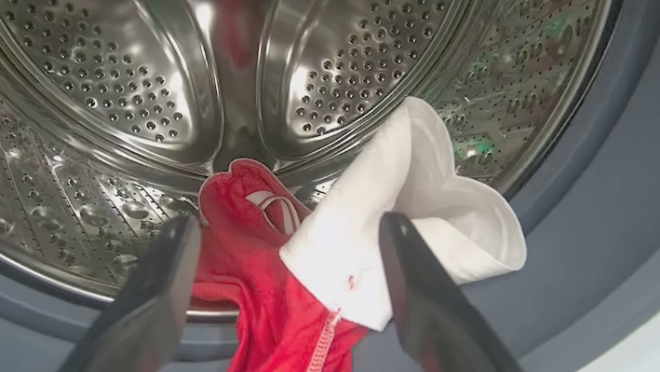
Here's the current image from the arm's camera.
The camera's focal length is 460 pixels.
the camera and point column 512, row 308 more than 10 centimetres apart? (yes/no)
yes
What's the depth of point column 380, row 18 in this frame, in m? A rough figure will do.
Somewhere near 0.43 metres.
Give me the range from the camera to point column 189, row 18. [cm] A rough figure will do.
The depth is 45 centimetres.
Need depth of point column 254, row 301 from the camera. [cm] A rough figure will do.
It's roughly 23 centimetres from the lens.
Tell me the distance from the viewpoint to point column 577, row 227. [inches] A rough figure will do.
Point column 577, row 227 sits about 7 inches away.
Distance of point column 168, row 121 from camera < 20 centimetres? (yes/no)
no
